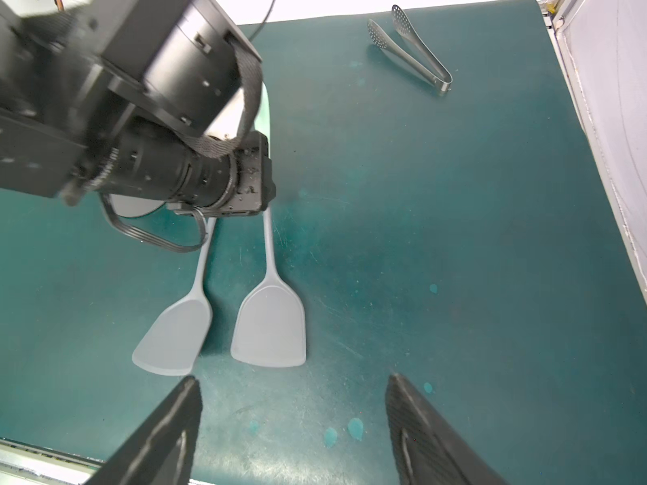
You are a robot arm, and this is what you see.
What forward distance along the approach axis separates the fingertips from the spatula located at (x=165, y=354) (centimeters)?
Around 17.1 cm forward.
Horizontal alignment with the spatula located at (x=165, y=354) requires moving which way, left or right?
Left!
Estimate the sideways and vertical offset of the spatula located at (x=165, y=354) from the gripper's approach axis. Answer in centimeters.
It's 15.2 cm left and 17.9 cm down in the gripper's frame.
